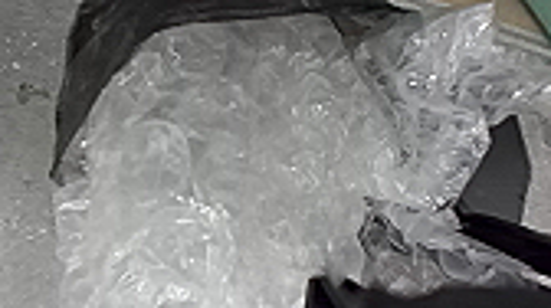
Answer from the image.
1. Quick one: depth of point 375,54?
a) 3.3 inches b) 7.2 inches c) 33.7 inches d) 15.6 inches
b
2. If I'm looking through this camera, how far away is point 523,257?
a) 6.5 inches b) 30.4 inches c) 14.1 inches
a
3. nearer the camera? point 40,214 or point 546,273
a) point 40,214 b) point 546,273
b
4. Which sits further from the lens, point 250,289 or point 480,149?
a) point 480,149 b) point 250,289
a
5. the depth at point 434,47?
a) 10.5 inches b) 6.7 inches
b
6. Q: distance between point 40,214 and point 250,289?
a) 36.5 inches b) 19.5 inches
b
